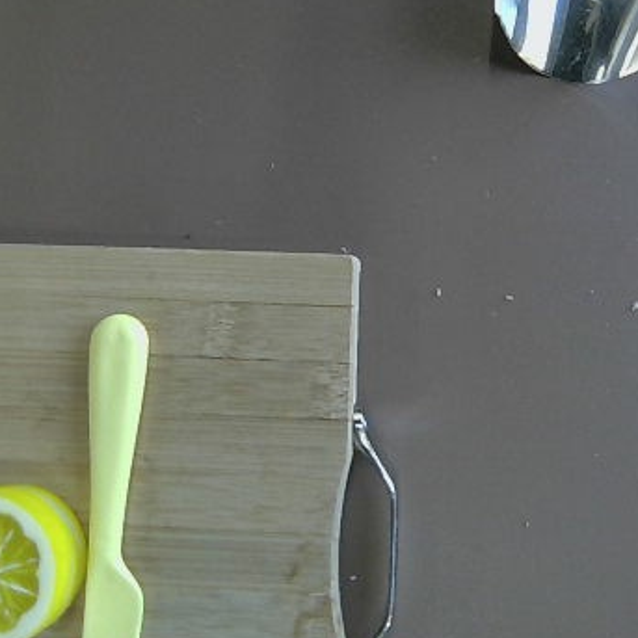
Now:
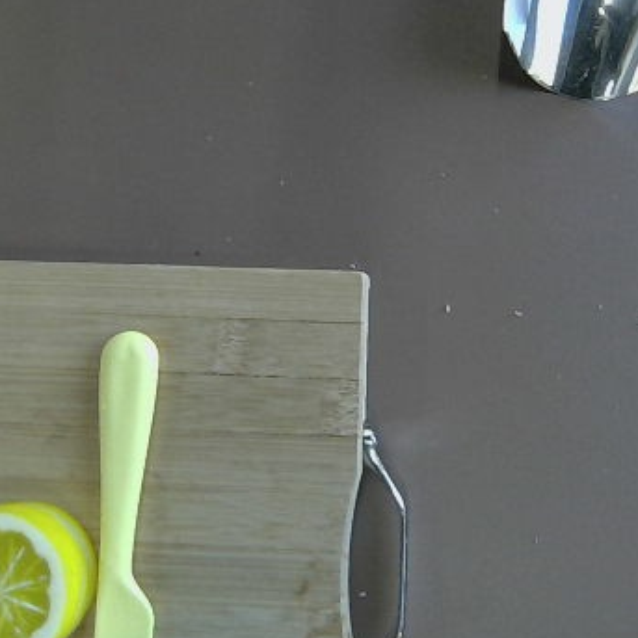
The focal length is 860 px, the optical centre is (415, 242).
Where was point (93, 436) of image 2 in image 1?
[83, 419]
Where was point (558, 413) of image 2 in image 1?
[549, 398]
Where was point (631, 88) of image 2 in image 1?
[623, 72]
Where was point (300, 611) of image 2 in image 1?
[289, 594]
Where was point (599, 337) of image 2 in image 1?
[590, 322]
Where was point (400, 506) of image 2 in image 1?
[391, 490]
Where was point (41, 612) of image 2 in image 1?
[31, 595]
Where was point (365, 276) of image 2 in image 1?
[355, 259]
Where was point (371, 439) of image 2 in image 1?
[361, 423]
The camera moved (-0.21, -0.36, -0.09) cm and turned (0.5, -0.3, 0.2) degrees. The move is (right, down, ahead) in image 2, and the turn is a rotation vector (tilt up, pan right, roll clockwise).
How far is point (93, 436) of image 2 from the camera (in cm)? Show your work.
Match in image 1: (83, 419)
Lens distortion: small
Corrected for the turn = (83, 419) rotated by (-0.5, 0.3, -0.2) degrees = (88, 428)
Shift in y = 428 - 436 = -8 px, too small to triangulate
Estimated depth: about 34.1 cm
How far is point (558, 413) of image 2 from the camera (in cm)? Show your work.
Match in image 1: (549, 398)
Lens distortion: small
Corrected for the turn = (549, 398) rotated by (-0.5, 0.3, -0.2) degrees = (554, 405)
Shift in y = 405 - 413 = -8 px, too small to triangulate
Estimated depth: about 35.2 cm
